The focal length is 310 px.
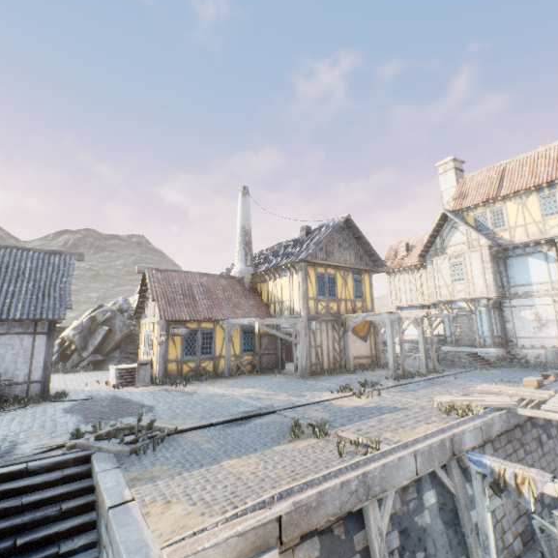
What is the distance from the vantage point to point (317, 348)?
16.5 metres

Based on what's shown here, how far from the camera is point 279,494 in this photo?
4.64 m

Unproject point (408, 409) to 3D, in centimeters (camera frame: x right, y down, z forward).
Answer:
(383, 386, 934)

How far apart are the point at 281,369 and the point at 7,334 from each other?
1226 cm

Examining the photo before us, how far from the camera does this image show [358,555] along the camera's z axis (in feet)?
16.5

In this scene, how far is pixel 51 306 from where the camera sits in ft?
39.0

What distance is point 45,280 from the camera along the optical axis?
12.6 m

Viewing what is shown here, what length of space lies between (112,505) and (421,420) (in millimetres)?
7166

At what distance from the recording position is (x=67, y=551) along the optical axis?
507 centimetres

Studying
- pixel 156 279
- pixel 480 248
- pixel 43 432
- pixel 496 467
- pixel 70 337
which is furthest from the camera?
pixel 70 337

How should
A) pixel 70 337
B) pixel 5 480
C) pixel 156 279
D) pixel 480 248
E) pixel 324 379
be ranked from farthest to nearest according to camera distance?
pixel 70 337 → pixel 480 248 → pixel 156 279 → pixel 324 379 → pixel 5 480

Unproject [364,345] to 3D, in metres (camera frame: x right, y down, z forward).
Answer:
(5.07, 3.97, 18.67)

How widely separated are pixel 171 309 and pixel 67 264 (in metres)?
4.94

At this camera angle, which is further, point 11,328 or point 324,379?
point 324,379

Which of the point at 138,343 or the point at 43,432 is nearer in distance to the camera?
the point at 43,432

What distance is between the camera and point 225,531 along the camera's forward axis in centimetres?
393

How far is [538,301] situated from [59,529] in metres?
22.2

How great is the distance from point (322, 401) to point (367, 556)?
5331 millimetres

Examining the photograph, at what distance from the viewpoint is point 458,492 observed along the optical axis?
6.72 meters

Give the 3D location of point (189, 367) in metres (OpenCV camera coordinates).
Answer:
(-4.47, 4.40, 15.47)

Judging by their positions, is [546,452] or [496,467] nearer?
[496,467]

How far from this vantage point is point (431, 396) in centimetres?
1103

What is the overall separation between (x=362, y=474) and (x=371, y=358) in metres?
14.4
